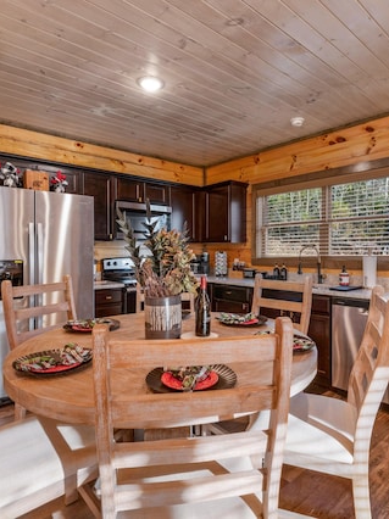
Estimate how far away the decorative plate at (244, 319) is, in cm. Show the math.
Opposite edges: (216, 319), (266, 320)
Actual span ~ 28.9 cm
Span in the image = sqrt((266 - 216)**2 + (320 - 319)**2) = 50 px
Focal length ~ 340 px
Depth = focal length * actual span / span in the image = 340 * 28.9 / 50 = 196.5 cm
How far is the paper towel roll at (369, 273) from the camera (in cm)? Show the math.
Opposite edges: (369, 255), (370, 288)
Actual span ~ 32.0 cm
Span in the image = sqrt((370 - 369)**2 + (288 - 255)**2) = 33 px
Depth = focal length * actual span / span in the image = 340 * 32.0 / 33 = 329.7 cm
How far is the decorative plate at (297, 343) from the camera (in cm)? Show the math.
Opposite edges: (259, 331), (309, 350)
Actual span ~ 24.0 cm
Span in the image = sqrt((309 - 259)**2 + (350 - 331)**2) = 53 px
Depth = focal length * actual span / span in the image = 340 * 24.0 / 53 = 154.0 cm
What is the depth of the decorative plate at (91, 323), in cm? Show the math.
Opposite edges: (63, 328), (120, 323)
Actual span ~ 30.6 cm
Span in the image = sqrt((120 - 63)**2 + (328 - 323)**2) = 57 px
Depth = focal length * actual span / span in the image = 340 * 30.6 / 57 = 182.5 cm
